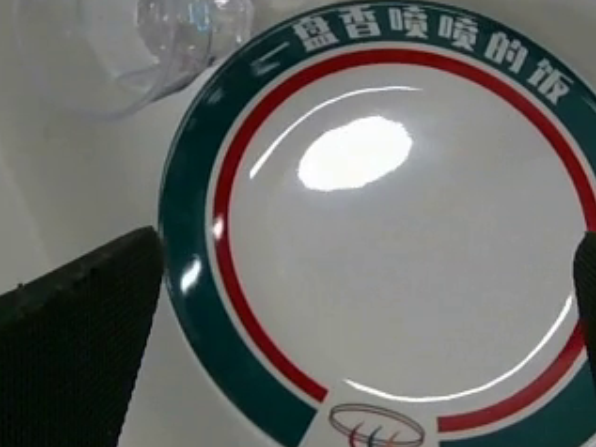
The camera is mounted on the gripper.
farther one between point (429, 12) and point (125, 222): point (125, 222)
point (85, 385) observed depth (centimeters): 12.3
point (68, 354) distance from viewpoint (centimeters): 11.6
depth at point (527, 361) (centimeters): 28.5
